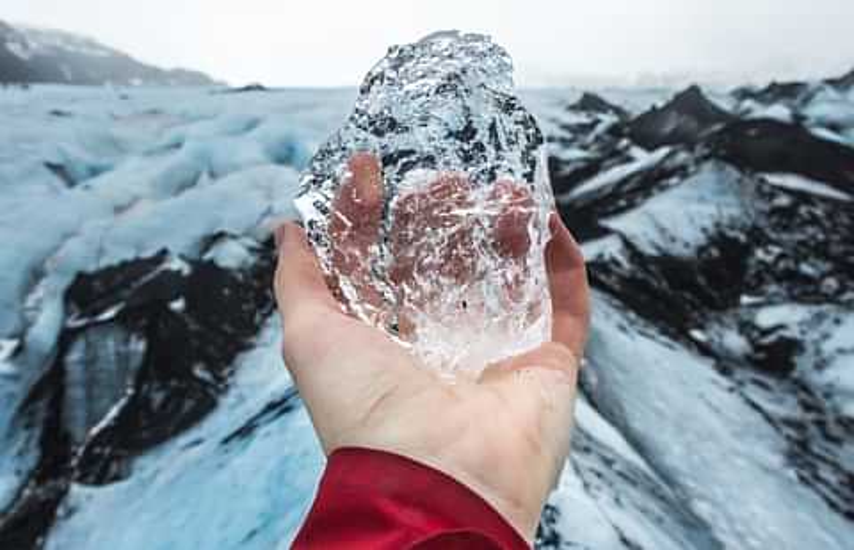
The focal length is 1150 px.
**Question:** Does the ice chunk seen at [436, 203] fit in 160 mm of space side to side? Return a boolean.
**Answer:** True

